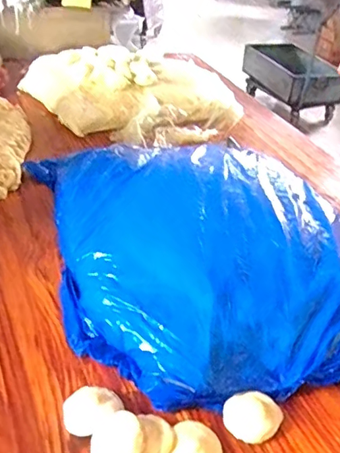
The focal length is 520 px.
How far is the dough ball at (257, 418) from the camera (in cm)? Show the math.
Edges: (222, 418), (283, 418)
Actual span ≈ 9.2 cm
Span in the image = 283 - 222 = 61 px
Distance from the camera = focal length · actual span / span in the image = 520 · 9.2 / 61 = 78.4 cm
